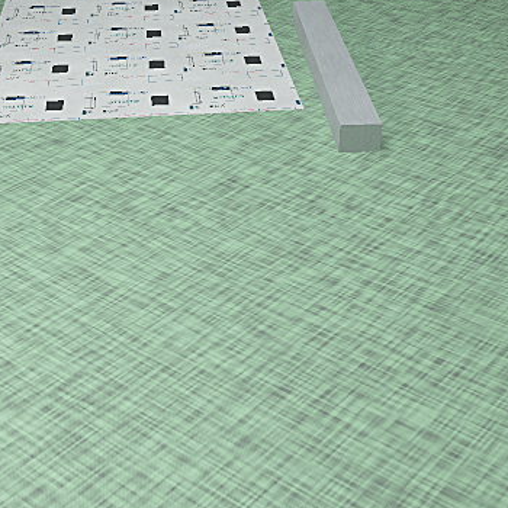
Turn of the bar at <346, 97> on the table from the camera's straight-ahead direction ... 5°
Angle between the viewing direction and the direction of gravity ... 59°
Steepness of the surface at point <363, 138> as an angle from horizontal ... 90°
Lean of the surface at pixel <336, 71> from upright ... 90°
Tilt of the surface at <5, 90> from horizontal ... 0°
